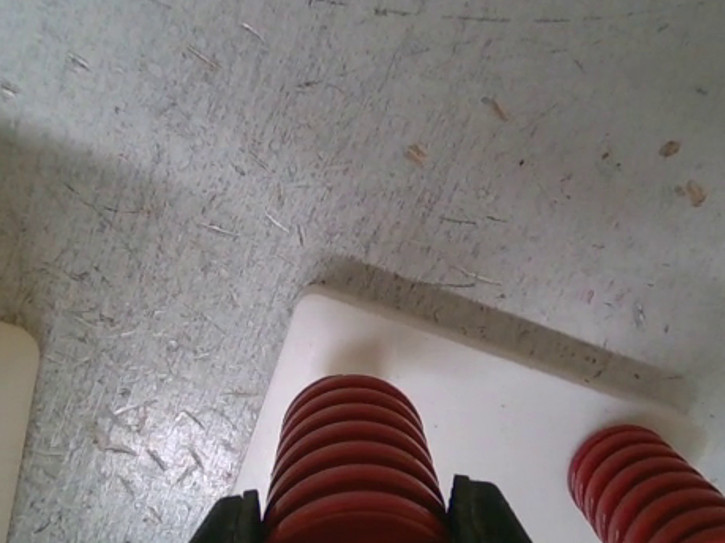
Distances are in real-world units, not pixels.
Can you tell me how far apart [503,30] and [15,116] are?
13.1 centimetres

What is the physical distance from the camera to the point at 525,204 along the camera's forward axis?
0.564ft

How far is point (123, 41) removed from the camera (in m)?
0.160

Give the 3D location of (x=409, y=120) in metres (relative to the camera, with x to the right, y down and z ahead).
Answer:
(0.013, -0.040, 0.167)

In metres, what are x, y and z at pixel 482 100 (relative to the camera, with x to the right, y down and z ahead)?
(0.032, -0.045, 0.167)

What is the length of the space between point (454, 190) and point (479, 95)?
25 millimetres

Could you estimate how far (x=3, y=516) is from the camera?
0.172 m

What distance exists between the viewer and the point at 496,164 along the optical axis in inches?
6.68

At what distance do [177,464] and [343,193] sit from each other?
0.312 ft

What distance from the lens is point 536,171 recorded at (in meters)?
0.171

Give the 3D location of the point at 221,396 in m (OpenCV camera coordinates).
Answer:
(-0.041, 0.037, 0.177)

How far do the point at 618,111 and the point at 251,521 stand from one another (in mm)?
144

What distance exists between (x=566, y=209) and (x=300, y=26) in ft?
0.284

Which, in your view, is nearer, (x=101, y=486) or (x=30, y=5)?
(x=30, y=5)

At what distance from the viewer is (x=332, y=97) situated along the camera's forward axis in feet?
0.541

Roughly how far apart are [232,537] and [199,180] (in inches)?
4.44

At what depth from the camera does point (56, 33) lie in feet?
0.521

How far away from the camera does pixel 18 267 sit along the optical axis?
0.168 meters

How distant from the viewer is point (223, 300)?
17.3 cm

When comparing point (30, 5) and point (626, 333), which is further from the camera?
point (626, 333)
